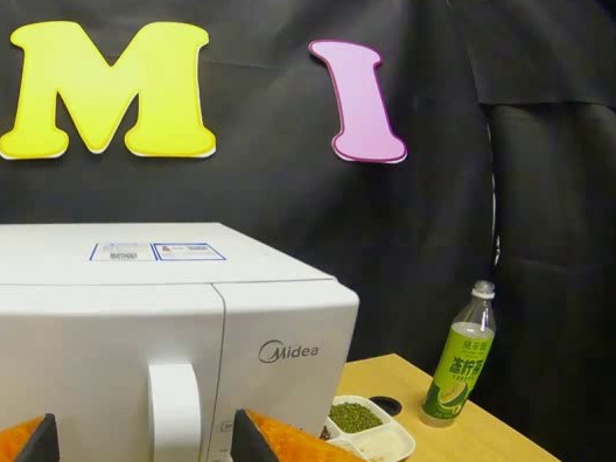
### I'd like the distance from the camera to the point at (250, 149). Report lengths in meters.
0.592 m

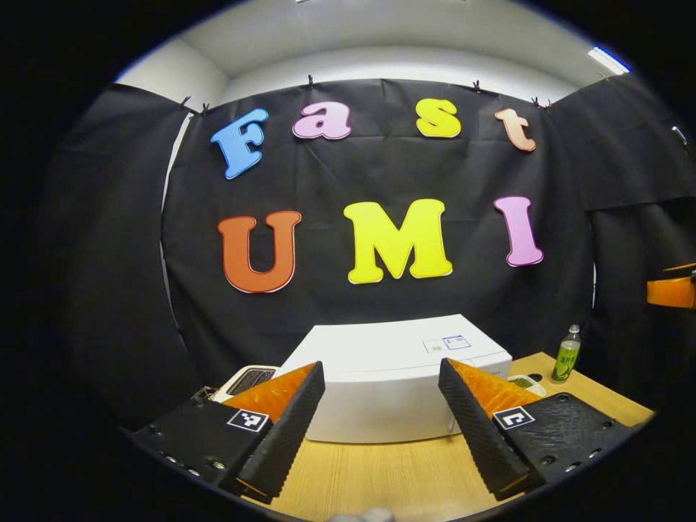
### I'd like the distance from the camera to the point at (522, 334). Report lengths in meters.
0.615 m

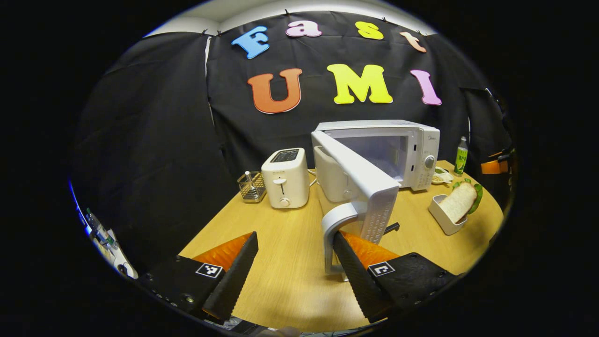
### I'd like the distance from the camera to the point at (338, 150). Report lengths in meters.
0.189 m

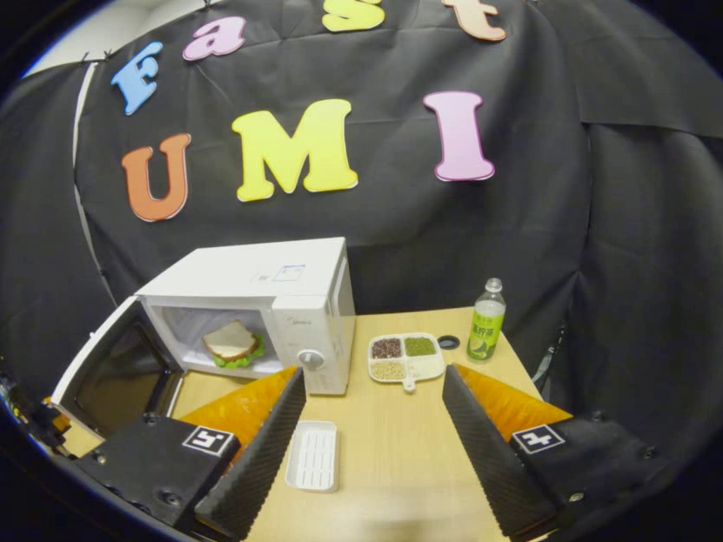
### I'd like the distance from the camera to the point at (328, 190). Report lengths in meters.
0.753 m

